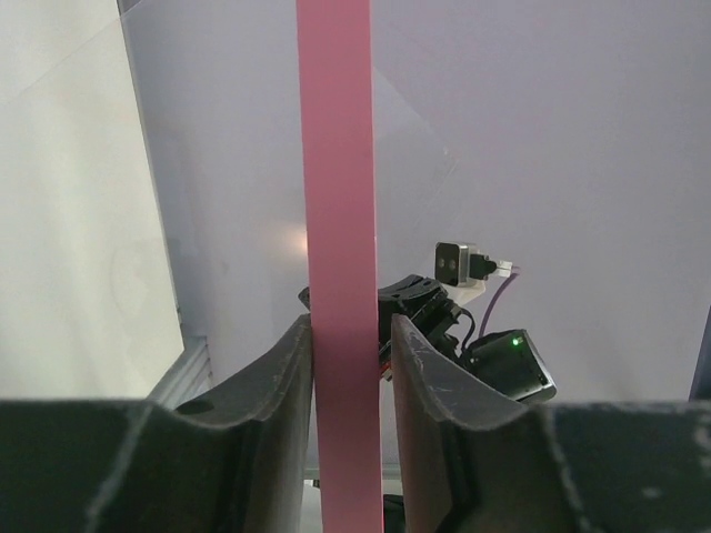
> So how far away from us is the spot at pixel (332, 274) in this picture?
Around 12.2 cm
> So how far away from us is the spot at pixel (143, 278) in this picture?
Around 61.7 cm
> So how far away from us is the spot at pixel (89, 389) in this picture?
Around 49.8 cm
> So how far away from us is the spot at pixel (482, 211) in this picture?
Around 73.3 cm
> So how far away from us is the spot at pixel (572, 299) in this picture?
Around 77.8 cm
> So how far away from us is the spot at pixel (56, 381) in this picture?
Around 44.6 cm
